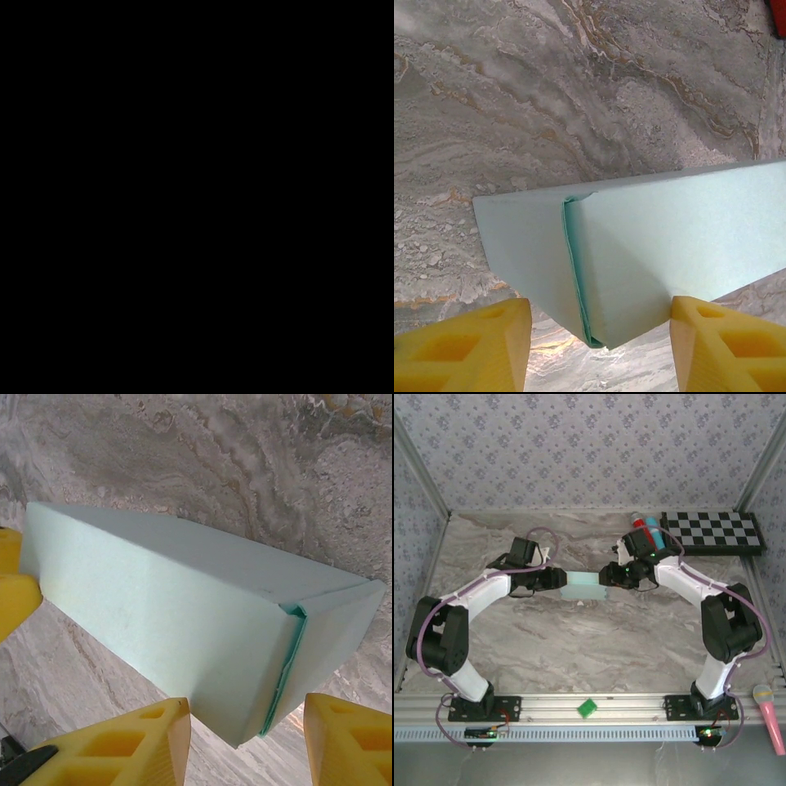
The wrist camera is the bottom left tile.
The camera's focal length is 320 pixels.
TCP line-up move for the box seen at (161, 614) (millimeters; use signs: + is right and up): [-28, +19]
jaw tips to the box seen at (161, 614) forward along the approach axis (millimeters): 23
